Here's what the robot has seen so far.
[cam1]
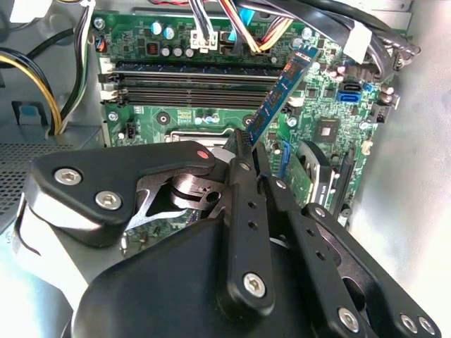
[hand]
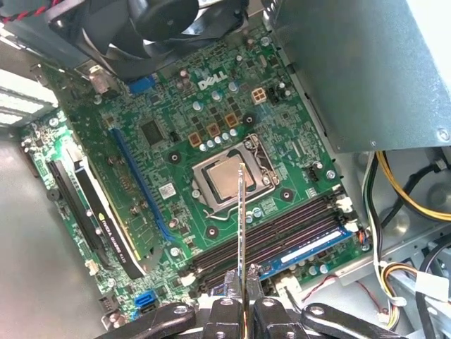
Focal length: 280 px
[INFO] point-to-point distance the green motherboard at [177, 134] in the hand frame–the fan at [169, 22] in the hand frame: 11 centimetres
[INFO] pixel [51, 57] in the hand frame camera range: 19 centimetres
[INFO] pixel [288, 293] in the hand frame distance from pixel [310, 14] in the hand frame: 21 centimetres
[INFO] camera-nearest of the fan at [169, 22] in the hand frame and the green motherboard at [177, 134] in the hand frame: The fan
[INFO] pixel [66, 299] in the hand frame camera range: 22 centimetres
